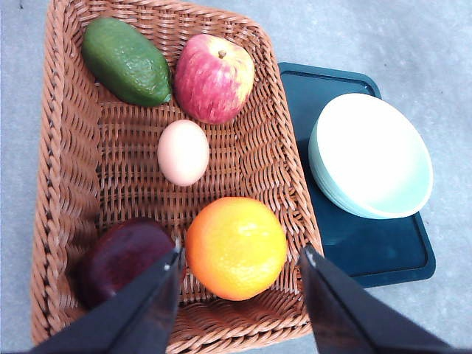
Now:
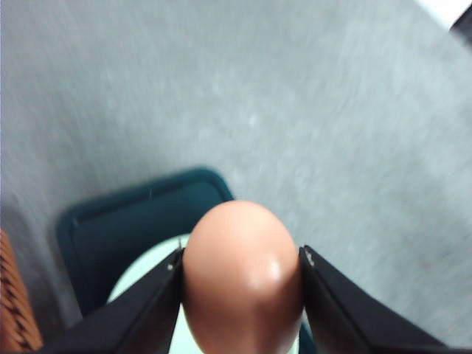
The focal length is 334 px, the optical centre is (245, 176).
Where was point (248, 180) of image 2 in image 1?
[392, 100]
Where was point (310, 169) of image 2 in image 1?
[438, 114]
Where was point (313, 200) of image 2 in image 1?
[436, 135]
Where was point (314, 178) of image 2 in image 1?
[440, 121]
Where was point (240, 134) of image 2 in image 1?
[392, 69]
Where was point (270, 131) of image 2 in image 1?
[414, 76]
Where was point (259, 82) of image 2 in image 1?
[411, 39]
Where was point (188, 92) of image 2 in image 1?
[360, 25]
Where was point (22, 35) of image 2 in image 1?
out of view
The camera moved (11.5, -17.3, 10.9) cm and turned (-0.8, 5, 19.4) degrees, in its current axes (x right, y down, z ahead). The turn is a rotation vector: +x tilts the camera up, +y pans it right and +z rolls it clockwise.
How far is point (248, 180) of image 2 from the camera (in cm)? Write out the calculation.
Match in image 1: (392, 100)
Lens distortion: small
Without the rotation = (392, 100) rotated by (0.8, -5, -19.4) degrees = (326, 59)
Disparity in y = 59 − 180 = -121 px
Pixels from centre = 59 − 176 = -117 px
Depth = (focal length × move down − pixels from centre × move ahead) ÷ disparity = (334 × (-17.3) − (-117) × 10.9) ÷ (-121) = (-5778.2 − (-1275.3)) ÷ (-121) = -4502.9 ÷ (-121) = 37.2 cm
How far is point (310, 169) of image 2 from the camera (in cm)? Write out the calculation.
Match in image 1: (438, 114)
Lens distortion: small
Without the rotation = (438, 114) rotated by (0.8, -5, -19.4) degrees = (372, 58)
Disparity in y = 58 − 169 = -111 px
Pixels from centre = 58 − 176 = -118 px
Depth = (focal length × move down − pixels from centre × move ahead) ÷ disparity = (334 × (-17.3) − (-118) × 10.9) ÷ (-111) = (-5778.2 − (-1286.2)) ÷ (-111) = -4492 ÷ (-111) = 40.5 cm
